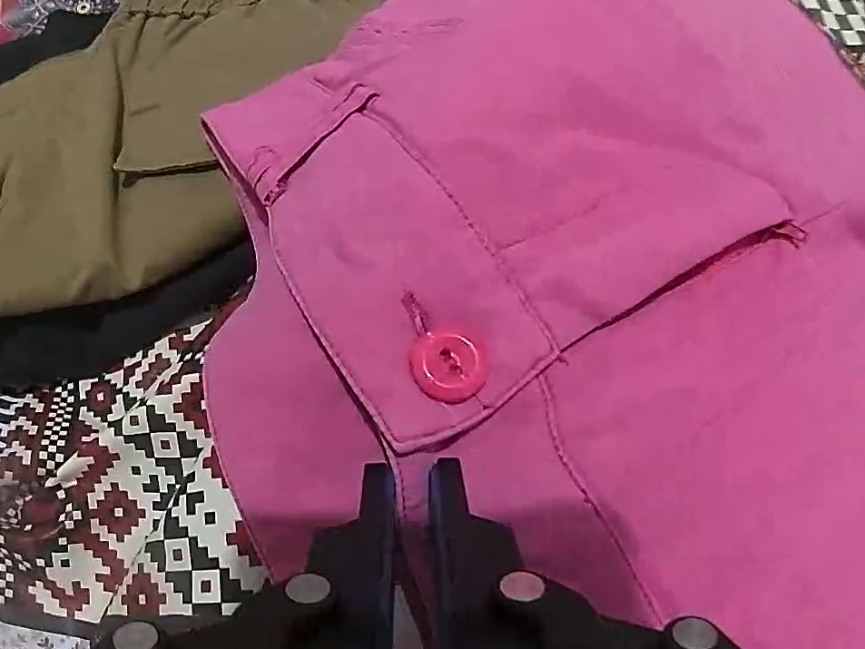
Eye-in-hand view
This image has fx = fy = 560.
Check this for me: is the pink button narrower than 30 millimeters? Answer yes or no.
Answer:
yes
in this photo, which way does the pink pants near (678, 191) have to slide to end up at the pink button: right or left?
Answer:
left
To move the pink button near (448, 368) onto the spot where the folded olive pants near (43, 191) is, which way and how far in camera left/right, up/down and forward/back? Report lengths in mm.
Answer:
172 millimeters left, then 72 millimeters up, then 99 millimeters forward
